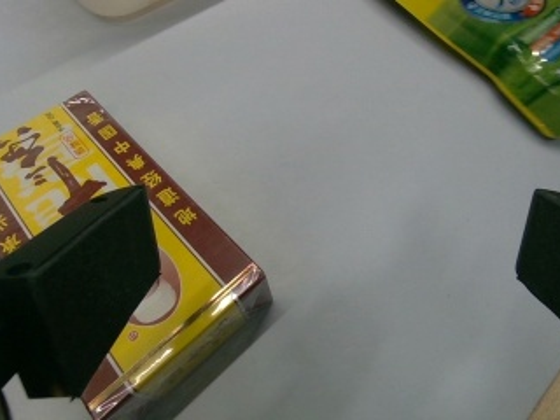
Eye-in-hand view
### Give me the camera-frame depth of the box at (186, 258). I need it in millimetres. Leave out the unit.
123

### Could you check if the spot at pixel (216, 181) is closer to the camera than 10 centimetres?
nope

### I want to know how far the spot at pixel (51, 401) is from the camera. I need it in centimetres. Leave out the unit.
11.0

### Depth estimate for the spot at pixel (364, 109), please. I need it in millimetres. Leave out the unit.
183

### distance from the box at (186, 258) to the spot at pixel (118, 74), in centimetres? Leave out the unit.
13.6

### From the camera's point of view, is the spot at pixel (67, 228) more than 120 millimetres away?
nope

